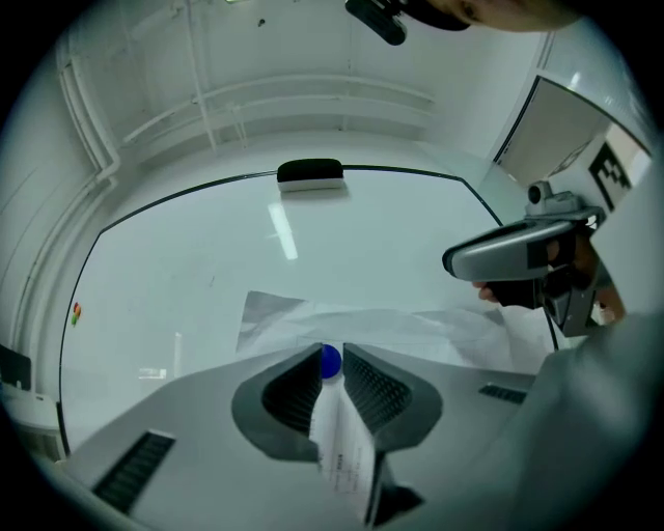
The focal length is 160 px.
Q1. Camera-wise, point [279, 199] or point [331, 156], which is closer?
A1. Point [279, 199]

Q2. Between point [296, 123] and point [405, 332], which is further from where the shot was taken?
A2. Point [296, 123]

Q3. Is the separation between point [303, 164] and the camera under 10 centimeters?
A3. No

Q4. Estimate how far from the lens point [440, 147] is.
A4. 78.1 centimeters

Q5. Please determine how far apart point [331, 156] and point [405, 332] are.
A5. 121.4 centimeters

